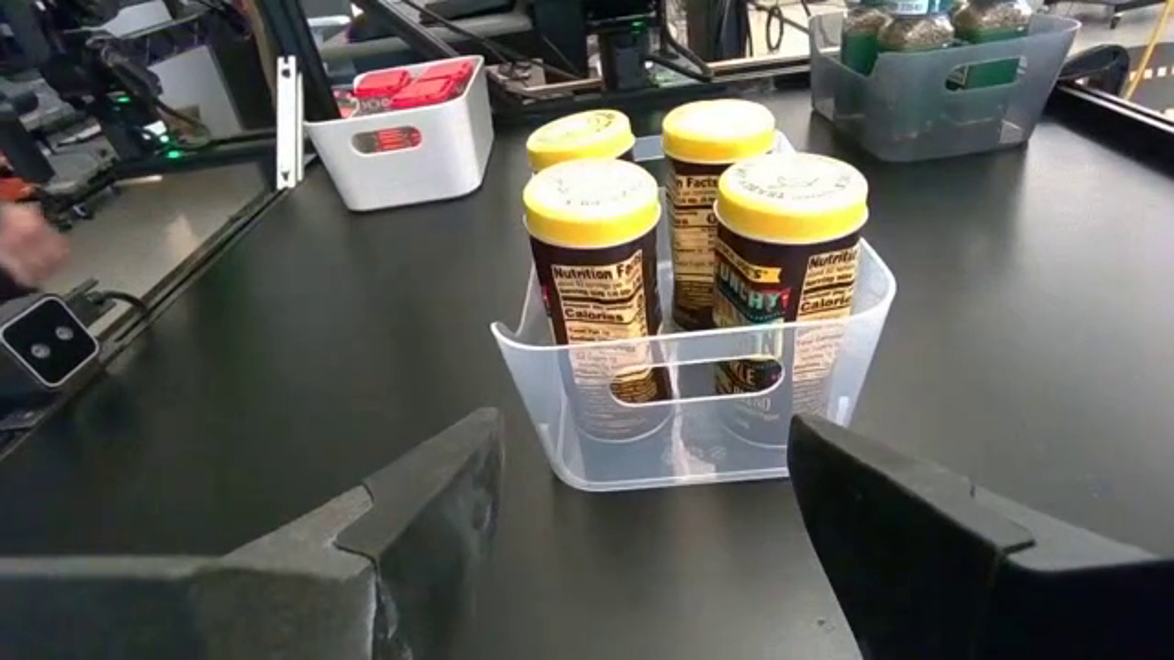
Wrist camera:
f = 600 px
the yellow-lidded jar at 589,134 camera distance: 27.3 cm
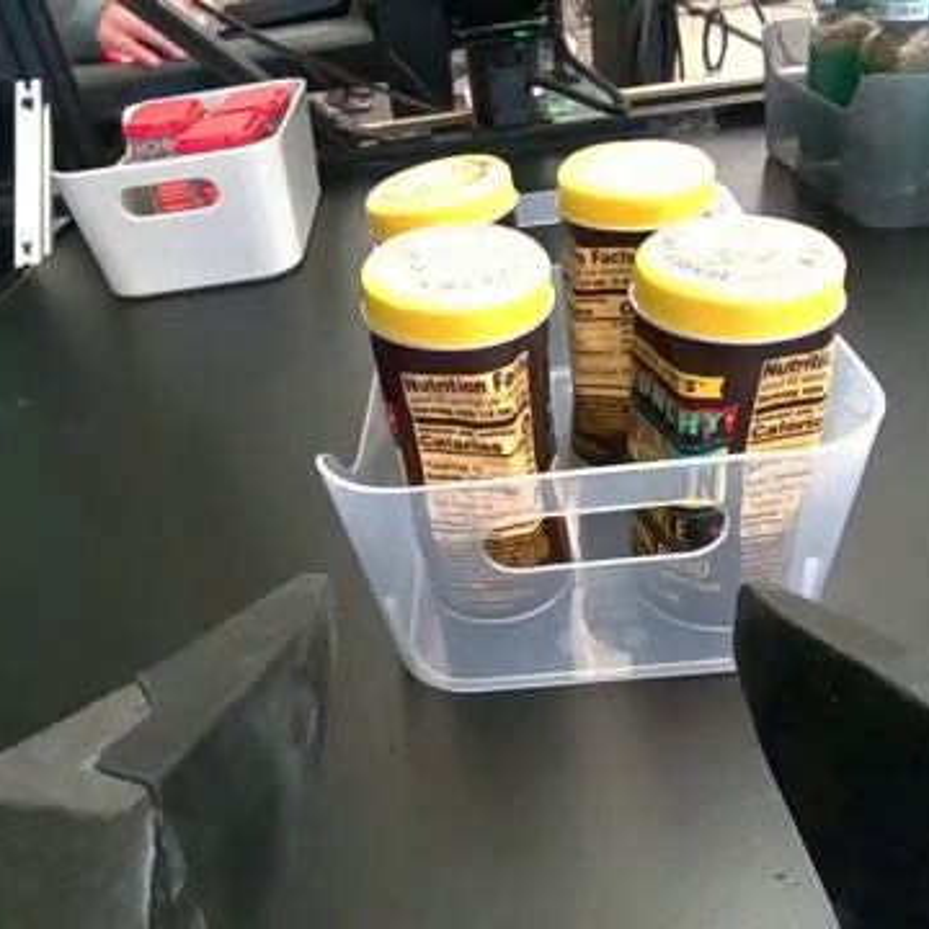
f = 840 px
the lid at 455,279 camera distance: 21.4 cm
